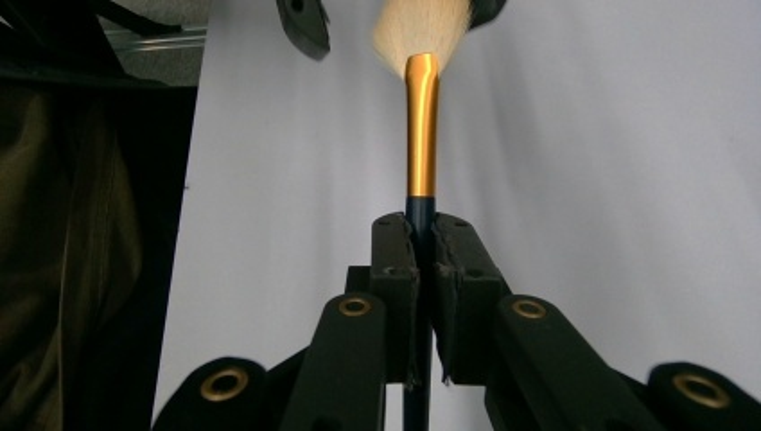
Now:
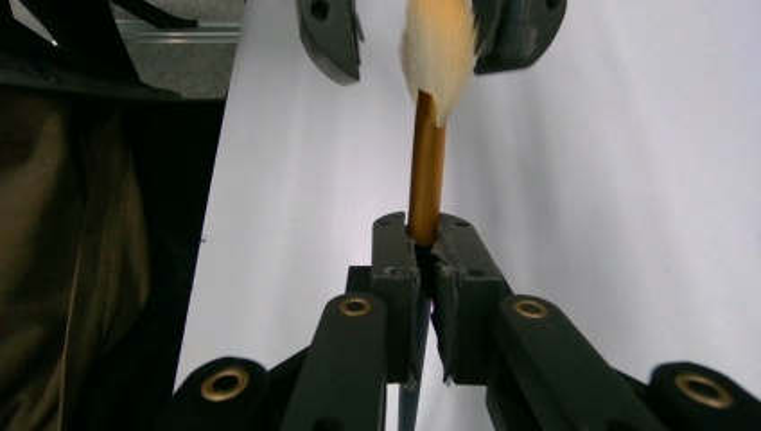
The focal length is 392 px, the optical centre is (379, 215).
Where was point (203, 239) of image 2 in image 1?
[186, 186]
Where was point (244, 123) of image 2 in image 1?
[218, 81]
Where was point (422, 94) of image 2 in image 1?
moved
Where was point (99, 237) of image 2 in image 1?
[88, 213]
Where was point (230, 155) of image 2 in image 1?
[205, 111]
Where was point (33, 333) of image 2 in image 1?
[27, 303]
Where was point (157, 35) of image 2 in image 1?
[142, 43]
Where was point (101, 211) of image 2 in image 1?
[88, 188]
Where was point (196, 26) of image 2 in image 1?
[180, 31]
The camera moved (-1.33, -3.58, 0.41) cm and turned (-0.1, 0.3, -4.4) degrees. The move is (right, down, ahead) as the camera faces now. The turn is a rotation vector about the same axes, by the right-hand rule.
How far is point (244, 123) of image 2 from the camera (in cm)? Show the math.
In image 1: (218, 81)
Lens distortion: small
Without the rotation = (218, 81) rotated by (0.1, -0.3, 4.4) degrees = (226, 68)
Parallax in y = 68 - 123 = -55 px
Pixels from centre = 68 - 215 = -147 px
Depth = (focal length · move down - pixels from centre · move ahead) / parallax = (392 · (-3.58) - (-147) · 0.41) / (-55) = (-1403.36 - (-60.27)) / (-55) = -1343.09 / (-55) = 24.4 cm
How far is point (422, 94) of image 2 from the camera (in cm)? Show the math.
In image 1: it moved, so can't triangulate
Depth ≈ 8.3 cm
